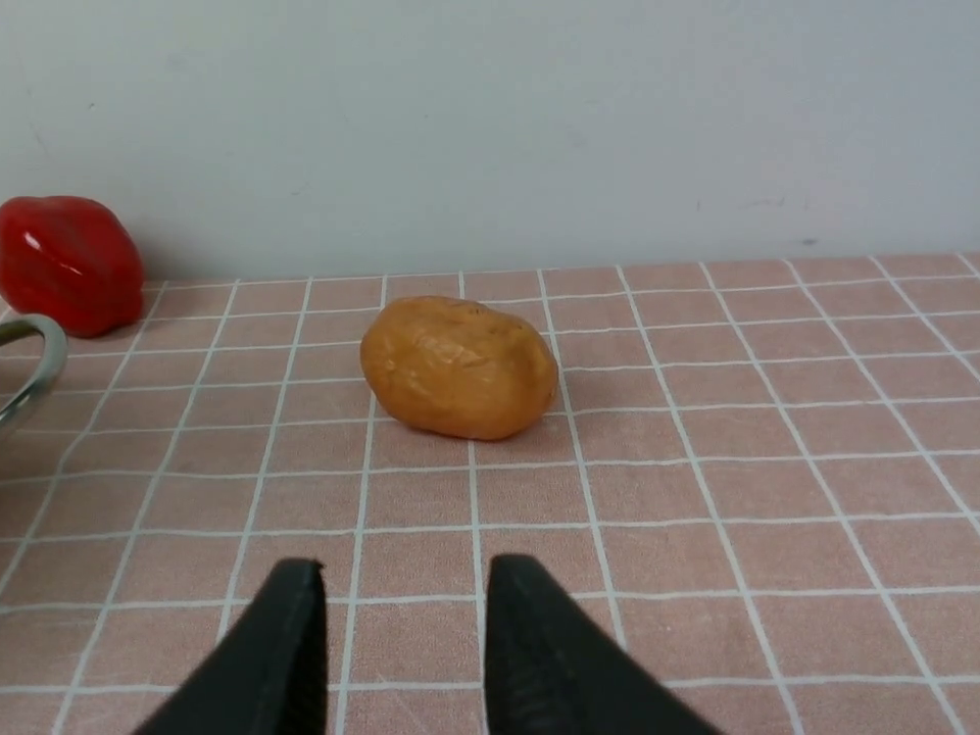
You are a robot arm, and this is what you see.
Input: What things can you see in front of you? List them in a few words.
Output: Brown potato-like object, shiny red object, curved grey rim, tiled surface, pale wall, dark gripper fingers
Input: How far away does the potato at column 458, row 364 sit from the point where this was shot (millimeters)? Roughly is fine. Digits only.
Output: 390
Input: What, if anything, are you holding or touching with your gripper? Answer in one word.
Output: Nothing
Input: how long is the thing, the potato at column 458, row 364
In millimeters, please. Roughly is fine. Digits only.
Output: 90
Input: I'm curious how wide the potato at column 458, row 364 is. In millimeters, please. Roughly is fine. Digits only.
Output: 60
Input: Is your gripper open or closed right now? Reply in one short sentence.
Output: My gripper is open.
